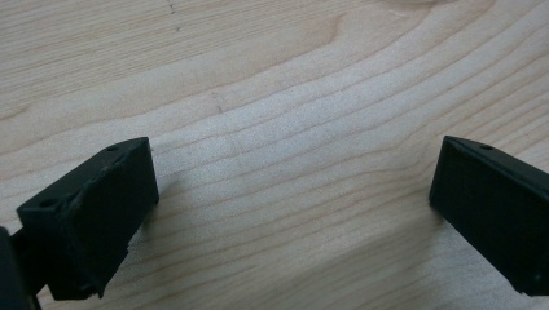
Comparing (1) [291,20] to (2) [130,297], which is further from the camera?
(1) [291,20]

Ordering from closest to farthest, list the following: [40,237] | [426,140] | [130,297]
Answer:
[40,237], [130,297], [426,140]

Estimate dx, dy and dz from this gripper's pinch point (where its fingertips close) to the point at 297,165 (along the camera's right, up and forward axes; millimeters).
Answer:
(-2, -2, -8)

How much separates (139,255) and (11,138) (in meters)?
0.07

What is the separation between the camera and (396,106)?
11.2 centimetres

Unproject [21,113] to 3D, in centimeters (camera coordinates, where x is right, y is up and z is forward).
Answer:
(-9.7, 1.6, 10.7)

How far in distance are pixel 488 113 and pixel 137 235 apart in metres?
0.14

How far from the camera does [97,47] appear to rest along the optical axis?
4.68 inches

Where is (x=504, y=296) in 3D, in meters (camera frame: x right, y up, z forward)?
(0.074, -0.046, 0.090)

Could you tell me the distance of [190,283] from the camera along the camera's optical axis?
0.293 ft

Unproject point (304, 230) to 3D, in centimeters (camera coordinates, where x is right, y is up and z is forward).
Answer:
(1.0, -2.6, 9.6)

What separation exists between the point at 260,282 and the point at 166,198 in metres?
0.04

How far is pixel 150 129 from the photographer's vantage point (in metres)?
0.11

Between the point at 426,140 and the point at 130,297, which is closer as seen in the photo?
the point at 130,297

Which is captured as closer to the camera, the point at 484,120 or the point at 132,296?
the point at 132,296

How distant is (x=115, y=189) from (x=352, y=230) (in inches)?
2.88

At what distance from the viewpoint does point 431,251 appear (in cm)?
9.4

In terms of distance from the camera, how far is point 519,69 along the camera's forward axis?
0.12 m

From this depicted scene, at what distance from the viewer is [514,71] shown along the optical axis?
11.9 centimetres

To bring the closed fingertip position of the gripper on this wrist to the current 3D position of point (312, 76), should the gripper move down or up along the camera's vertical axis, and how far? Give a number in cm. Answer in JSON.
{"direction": "up", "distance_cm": 3.4}

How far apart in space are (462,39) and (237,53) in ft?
0.33

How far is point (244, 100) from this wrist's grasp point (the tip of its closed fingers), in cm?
3.2

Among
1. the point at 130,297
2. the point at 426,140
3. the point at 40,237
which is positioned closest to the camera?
the point at 40,237

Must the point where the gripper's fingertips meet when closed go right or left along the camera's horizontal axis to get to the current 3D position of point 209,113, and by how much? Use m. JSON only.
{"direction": "left", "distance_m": 0.035}

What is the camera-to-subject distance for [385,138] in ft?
0.35

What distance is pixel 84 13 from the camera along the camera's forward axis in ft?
0.41
